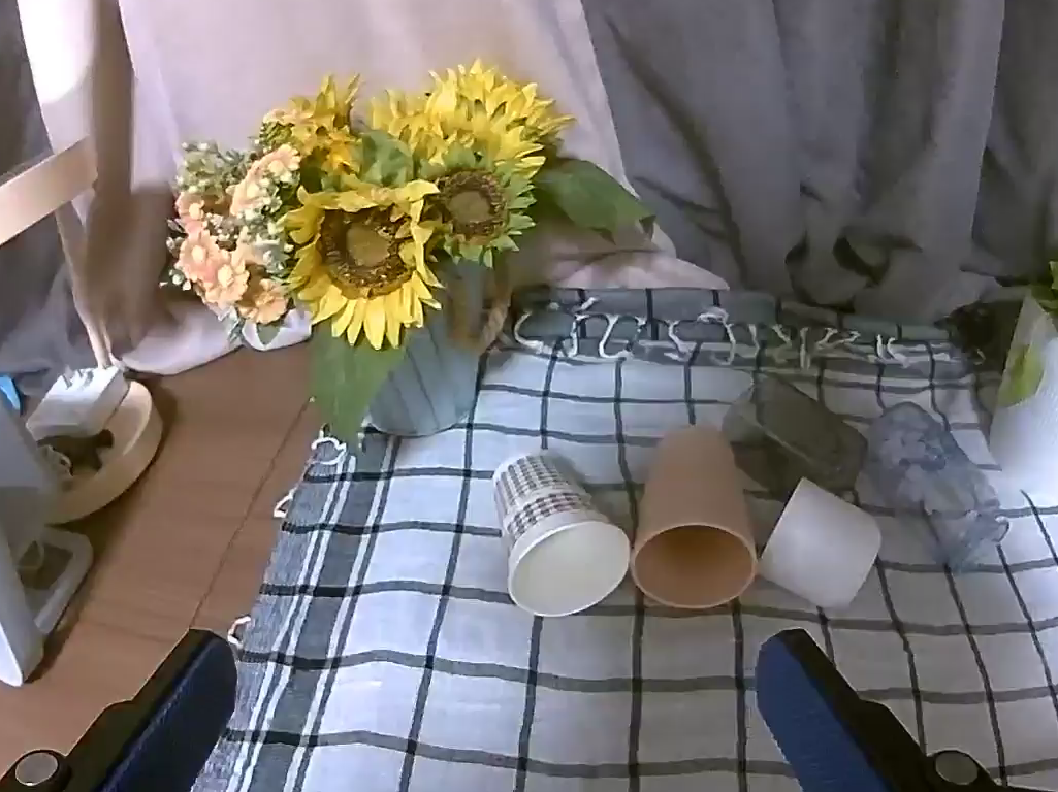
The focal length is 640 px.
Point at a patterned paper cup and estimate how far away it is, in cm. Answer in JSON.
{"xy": [568, 553], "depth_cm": 35.8}
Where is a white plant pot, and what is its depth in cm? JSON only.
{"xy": [1038, 436], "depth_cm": 37.2}
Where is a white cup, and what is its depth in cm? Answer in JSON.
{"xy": [821, 553], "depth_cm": 33.4}
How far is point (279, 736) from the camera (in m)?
0.329
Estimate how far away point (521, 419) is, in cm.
51.9
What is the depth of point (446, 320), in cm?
43.1
